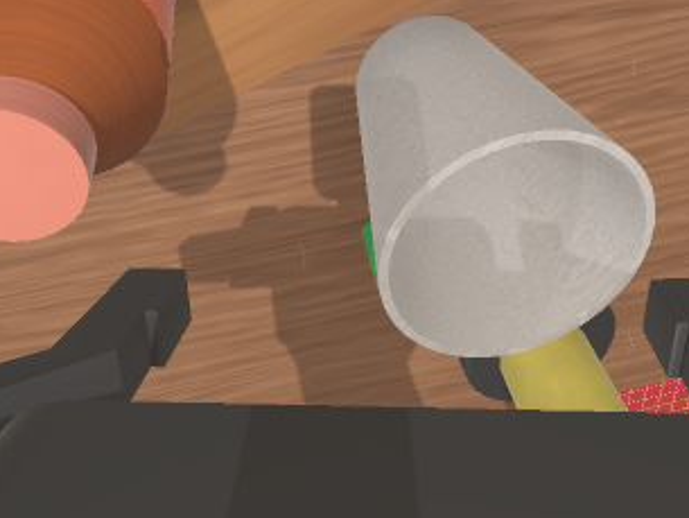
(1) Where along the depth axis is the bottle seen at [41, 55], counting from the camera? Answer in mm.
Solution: About 146 millimetres.
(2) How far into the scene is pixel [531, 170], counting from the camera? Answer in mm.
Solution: Estimated at 264 millimetres.
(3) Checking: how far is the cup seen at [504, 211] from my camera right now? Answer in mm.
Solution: It's about 268 millimetres away.
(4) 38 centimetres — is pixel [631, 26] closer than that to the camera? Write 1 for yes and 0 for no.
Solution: 1
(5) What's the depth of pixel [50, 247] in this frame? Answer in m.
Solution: Somewhere near 0.32 metres.
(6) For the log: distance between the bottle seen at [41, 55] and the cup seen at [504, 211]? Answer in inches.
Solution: That's roughly 7 inches.
